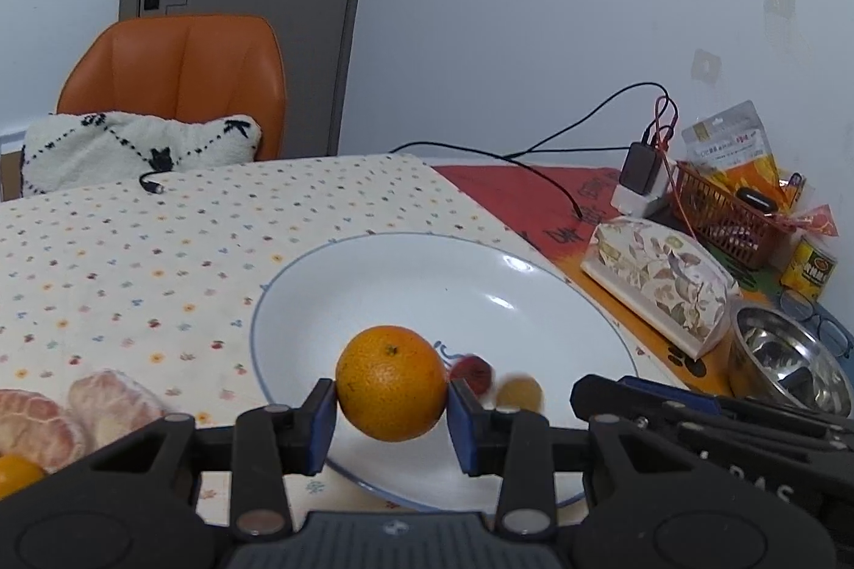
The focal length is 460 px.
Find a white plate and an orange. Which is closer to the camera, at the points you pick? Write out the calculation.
White plate: pixel (471, 296), depth ≈ 29.5 cm
Orange: pixel (390, 374), depth ≈ 13.4 cm
Comparison: 13.4 < 29.5
Closer: orange
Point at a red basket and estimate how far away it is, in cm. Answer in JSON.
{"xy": [722, 220], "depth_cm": 52.2}
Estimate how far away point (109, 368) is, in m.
0.209
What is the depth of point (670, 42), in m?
0.627
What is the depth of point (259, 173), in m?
0.453
